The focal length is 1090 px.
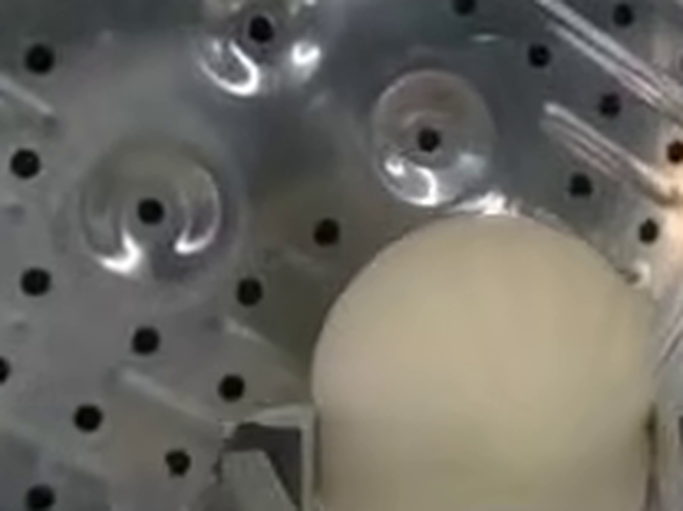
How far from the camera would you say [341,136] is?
10.68 inches

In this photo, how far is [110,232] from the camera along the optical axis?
10.47 inches

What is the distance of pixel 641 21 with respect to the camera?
11.19 inches

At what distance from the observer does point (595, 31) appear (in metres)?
0.28

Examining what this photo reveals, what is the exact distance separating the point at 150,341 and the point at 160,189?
38mm

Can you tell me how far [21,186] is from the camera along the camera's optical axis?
261 millimetres

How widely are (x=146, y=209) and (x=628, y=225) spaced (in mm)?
126

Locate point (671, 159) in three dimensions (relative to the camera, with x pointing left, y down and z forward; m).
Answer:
(-0.091, -0.026, 0.291)

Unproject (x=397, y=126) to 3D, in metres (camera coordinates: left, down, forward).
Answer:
(-0.015, -0.033, 0.273)

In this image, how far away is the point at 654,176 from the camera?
0.29m

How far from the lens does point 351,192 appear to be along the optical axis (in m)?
0.27

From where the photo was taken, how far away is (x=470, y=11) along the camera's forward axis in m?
0.28

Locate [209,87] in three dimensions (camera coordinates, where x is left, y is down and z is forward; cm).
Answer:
(3.1, -4.1, 26.4)

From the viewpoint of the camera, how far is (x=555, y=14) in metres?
0.28
